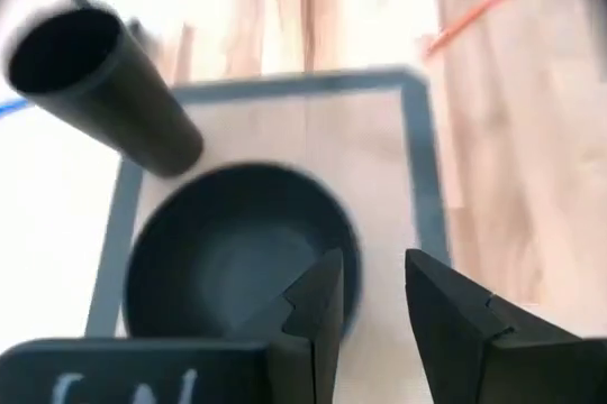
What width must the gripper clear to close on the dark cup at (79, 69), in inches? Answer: Approx. 2.7 in.
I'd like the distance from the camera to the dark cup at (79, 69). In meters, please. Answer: Approx. 0.257 m.
